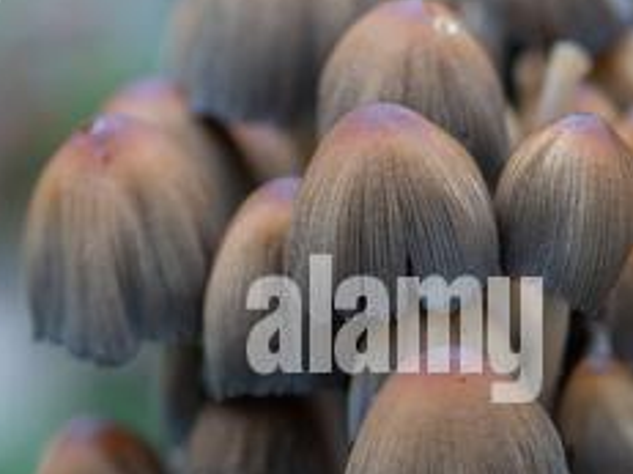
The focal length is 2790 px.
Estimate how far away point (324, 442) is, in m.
0.322
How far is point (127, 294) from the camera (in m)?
0.313
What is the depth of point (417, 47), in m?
0.299
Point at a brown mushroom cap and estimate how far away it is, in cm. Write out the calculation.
Location: (119, 242)
Endpoints: (102, 363), (132, 119)
Size in the image = √((132 − 102)² + (363 − 119)²) = 246 px
Physical size ≈ 2.8 cm
Depth = focal length × physical size / size in the image = 2790 × 2.8 / 246 = 31.8 cm
